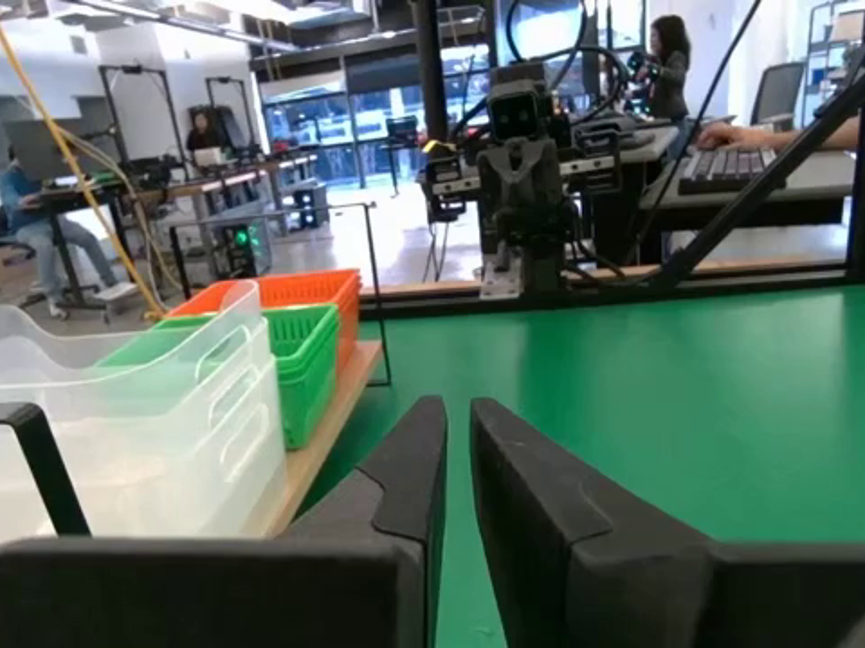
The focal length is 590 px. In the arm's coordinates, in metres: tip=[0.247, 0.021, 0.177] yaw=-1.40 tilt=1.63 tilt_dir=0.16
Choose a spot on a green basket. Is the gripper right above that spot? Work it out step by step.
Green basket: at (298, 360)
Spot straight below the gripper: below the image
Error right in the image ≈ -0.086 m
Error up in the image ≈ 0.260 m
Image right, in the arm's axes = (cos(yaw), sin(yaw)) = (cos(-1.40), sin(-1.40)) = (0.170, -0.985)
Image up, in the arm's axes = (-sin(yaw), cos(yaw)) = (0.985, 0.170)
Move = error right × image right + error up × image up = -0.086 × (0.170, -0.985) + 0.260 × (0.985, 0.170) = (0.241, 0.129) m
New position = tip + move = (0.247, 0.021) + (0.241, 0.129) = (0.488, 0.150) m
Distance to move = √(0.241² + 0.129²) = 0.273 m
Lined up (within 0.02 m)? 0.273 ≥ 0.02, so no
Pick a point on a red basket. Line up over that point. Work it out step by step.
Red basket: at (318, 287)
Spot straight below the gripper: below the image
Error right in the image ≈ -0.091 m
Error up in the image ≈ 0.413 m
Image right, in the arm's axes = (cos(yaw), sin(yaw)) = (cos(-1.40), sin(-1.40)) = (0.170, -0.985)
Image up, in the arm's axes = (-sin(yaw), cos(yaw)) = (0.985, 0.170)
Move = error right × image right + error up × image up = -0.091 × (0.170, -0.985) + 0.413 × (0.985, 0.170) = (0.391, 0.160) m
New position = tip + move = (0.247, 0.021) + (0.391, 0.160) = (0.638, 0.181) m
Distance to move = √(0.391² + 0.160²) = 0.422 m
Lined up before the move (within 0.02 m)? 0.422 ≥ 0.02, so no
